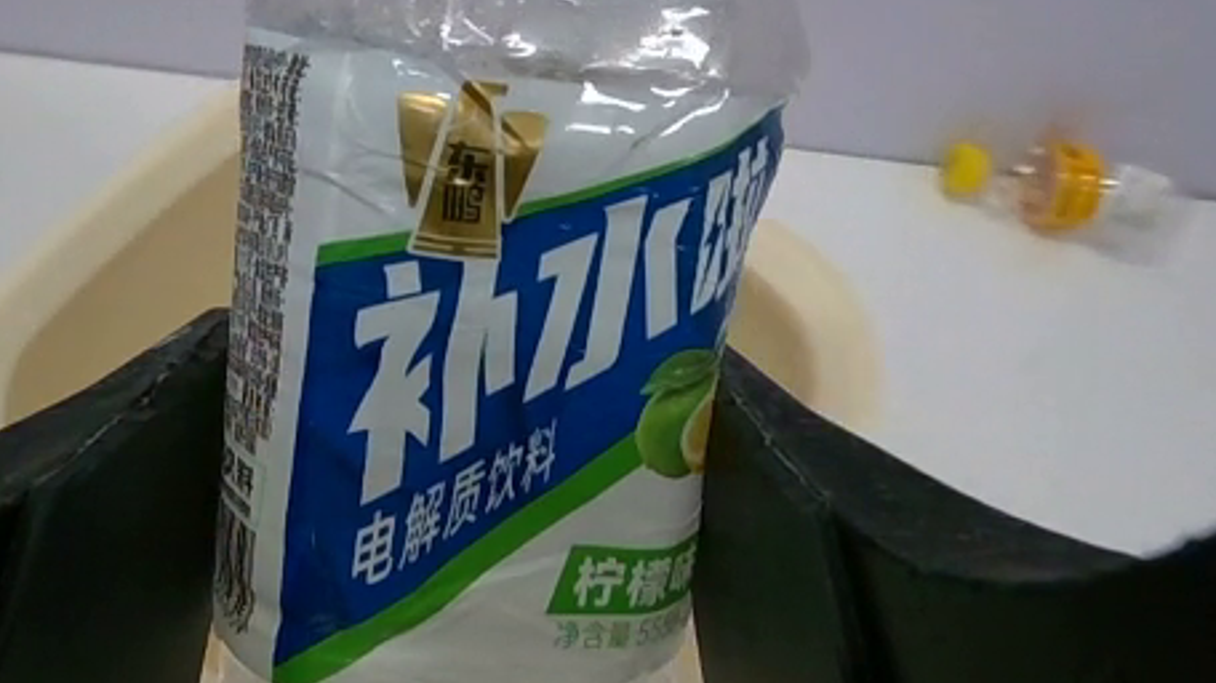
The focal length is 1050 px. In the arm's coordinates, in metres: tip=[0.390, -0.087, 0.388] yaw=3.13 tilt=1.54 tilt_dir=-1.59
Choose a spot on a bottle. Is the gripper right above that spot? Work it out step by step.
Bottle: at (529, 57)
Spot straight below the gripper: (458, 345)
Gap right in the image ≈ -0.003 m
Gap up in the image ≈ -0.004 m
Image right, in the arm's axes = (cos(yaw), sin(yaw)) = (cos(3.13), sin(3.13)) = (-1.000, 0.012)
Image up, in the arm's axes = (-sin(yaw), cos(yaw)) = (-0.012, -1.000)
Move = gap right * image right + gap up * image up = -0.003 * (-1.000, 0.012) + (-0.004) * (-0.012, -1.000) = (0.003, 0.004) m
New position = tip + move = (0.390, -0.087) + (0.003, 0.004) = (0.393, -0.083) m
Length of the move = sqrt(0.003^2 + 0.004^2) = 0.005 m
Lined up (within 0.02 m)? 0.005 < 0.02, so yes
